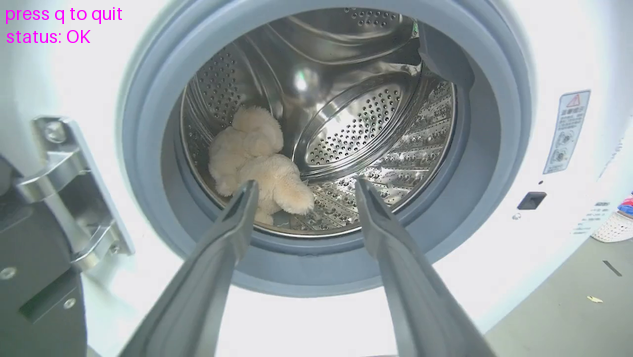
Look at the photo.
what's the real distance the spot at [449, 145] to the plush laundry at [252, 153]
Close to 33.0 centimetres.

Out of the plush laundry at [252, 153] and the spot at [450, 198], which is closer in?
Looks like the spot at [450, 198].

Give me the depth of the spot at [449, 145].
Depth: 27.8 centimetres.

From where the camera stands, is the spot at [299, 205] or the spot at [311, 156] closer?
That's the spot at [299, 205].

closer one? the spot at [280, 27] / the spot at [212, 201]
The spot at [212, 201], it seems.

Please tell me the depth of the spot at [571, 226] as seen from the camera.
Depth: 23.9 centimetres.

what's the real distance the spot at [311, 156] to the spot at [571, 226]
It's about 49.2 centimetres.

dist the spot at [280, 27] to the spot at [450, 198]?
Approximately 41.0 centimetres.

